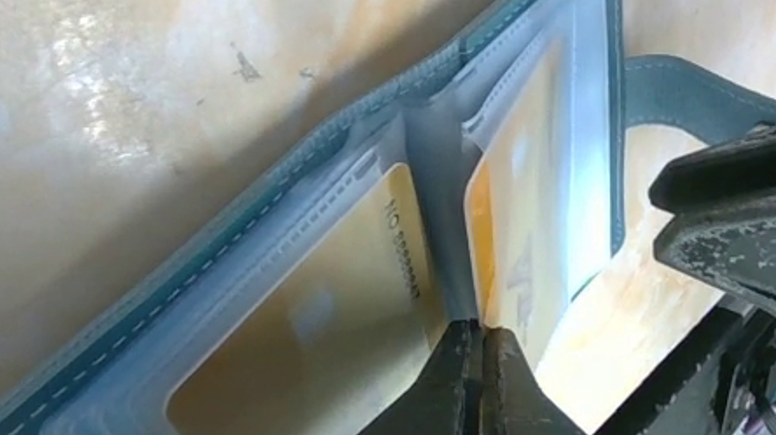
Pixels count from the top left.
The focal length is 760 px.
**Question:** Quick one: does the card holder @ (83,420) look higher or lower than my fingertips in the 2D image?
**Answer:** lower

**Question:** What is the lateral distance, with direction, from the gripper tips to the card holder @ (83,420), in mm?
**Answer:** left 49 mm

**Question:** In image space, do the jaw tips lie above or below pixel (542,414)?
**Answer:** above

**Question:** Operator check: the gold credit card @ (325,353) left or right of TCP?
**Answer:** left

